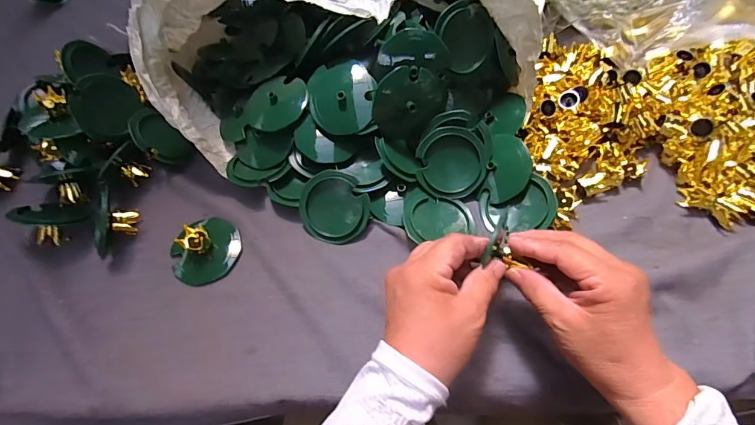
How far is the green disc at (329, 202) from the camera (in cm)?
43.4
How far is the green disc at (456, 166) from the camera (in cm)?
43.7
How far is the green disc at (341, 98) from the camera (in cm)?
47.8
